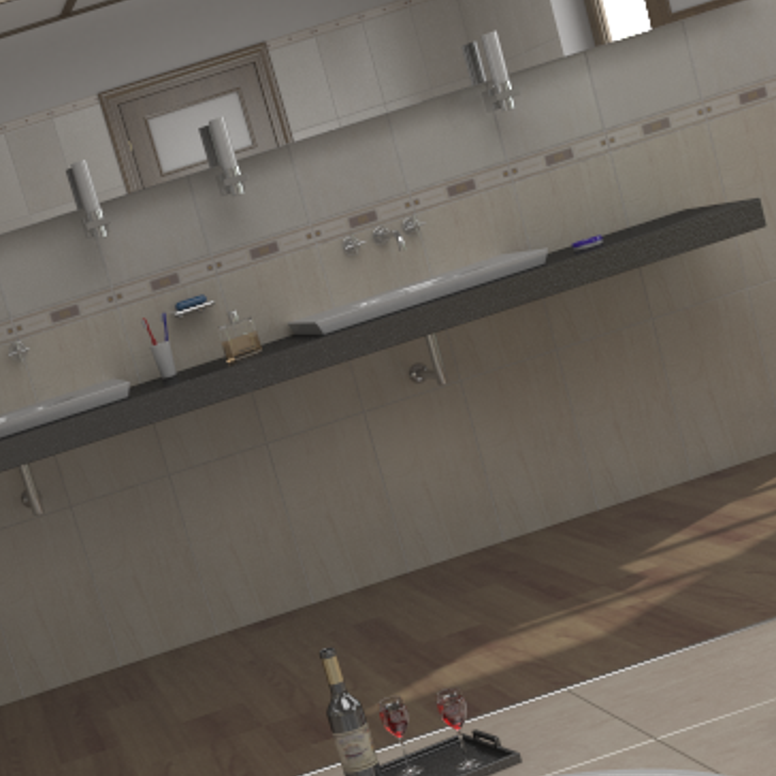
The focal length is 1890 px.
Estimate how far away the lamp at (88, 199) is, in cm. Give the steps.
Edges: (73, 162), (99, 238)
Real size ~ 22.1 cm
Size in pixels = sqrt((99 - 73)**2 + (238 - 162)**2) = 80 px
Depth = focal length * real size / size in pixels = 1890 * 22.1 / 80 = 522.1 cm
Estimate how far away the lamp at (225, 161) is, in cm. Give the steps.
Edges: (212, 118), (238, 195)
Real size ~ 22.6 cm
Size in pixels = sqrt((238 - 212)**2 + (195 - 118)**2) = 81 px
Depth = focal length * real size / size in pixels = 1890 * 22.6 / 81 = 527.3 cm
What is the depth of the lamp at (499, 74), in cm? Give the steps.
Edges: (489, 32), (506, 109)
Real size ~ 22.0 cm
Size in pixels = sqrt((506 - 489)**2 + (109 - 32)**2) = 79 px
Depth = focal length * real size / size in pixels = 1890 * 22.0 / 79 = 526.3 cm
